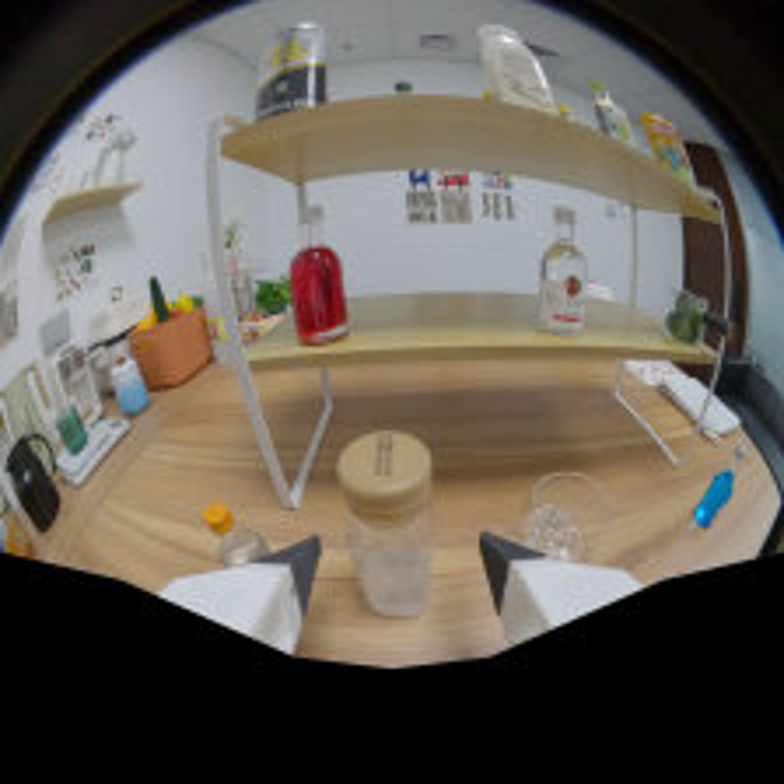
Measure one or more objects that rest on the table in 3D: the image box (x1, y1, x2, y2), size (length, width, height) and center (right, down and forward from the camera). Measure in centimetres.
1. clear jar with tan lid: [336, 430, 434, 616]; [4.0, 3.5, 14.6]; [0.1, 9.3, 15.2] cm

